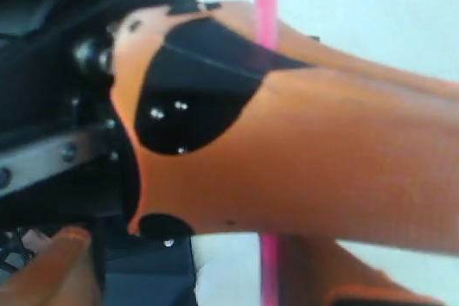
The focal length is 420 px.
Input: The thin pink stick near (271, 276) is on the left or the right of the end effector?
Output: Right for the thin pink stick near (271, 276).
